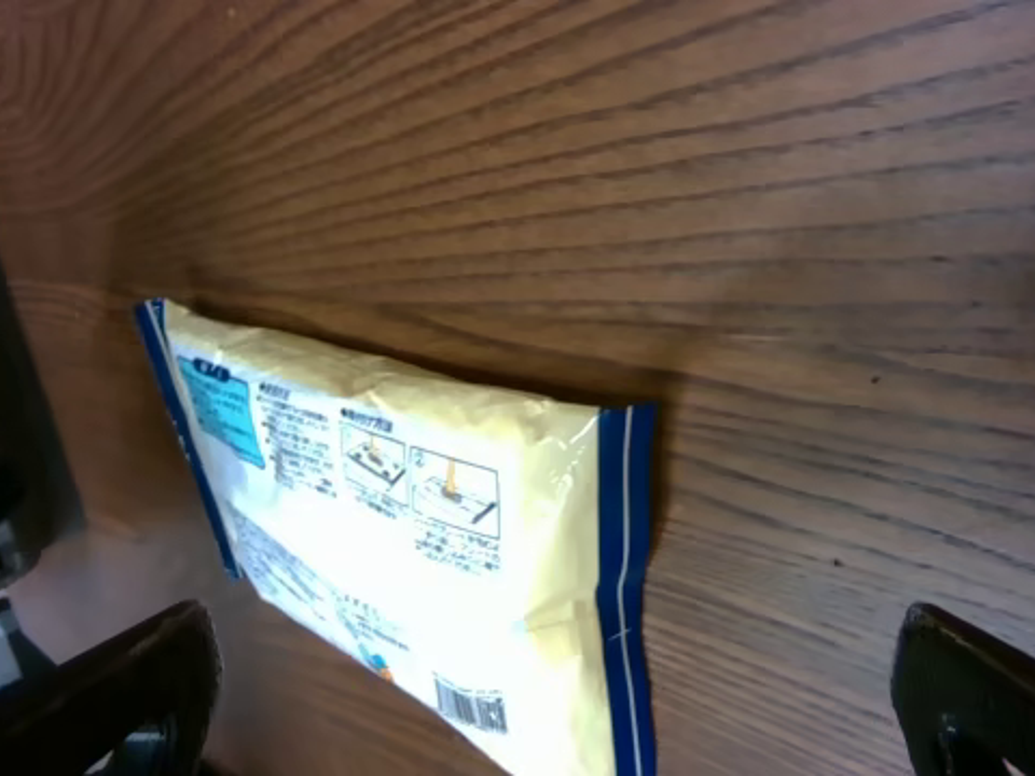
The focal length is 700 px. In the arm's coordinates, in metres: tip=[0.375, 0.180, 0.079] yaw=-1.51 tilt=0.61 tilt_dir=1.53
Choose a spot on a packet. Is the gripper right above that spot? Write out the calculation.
Packet: pixel (425, 503)
Going straight down, the gripper lands at: (770, 424)
Offset right in the picture ≈ -0.085 m
Offset up in the picture ≈ -0.036 m
Picture right, in the arm's axes = (cos(yaw), sin(yaw)) = (cos(-1.51), sin(-1.51)) = (0.061, -0.998)
Picture up, in the arm's axes = (-sin(yaw), cos(yaw)) = (0.998, 0.061)
Move = offset right × picture right + offset up × picture up = -0.085 × (0.061, -0.998) + (-0.036) × (0.998, 0.061) = (-0.041, 0.083) m
Target = tip + move = (0.375, 0.180) + (-0.041, 0.083) = (0.334, 0.263) m
Distance to move = √((-0.041)² + 0.083²) = 0.093 m
Lined up (within 0.02 m)? 0.093 ≥ 0.02, so no
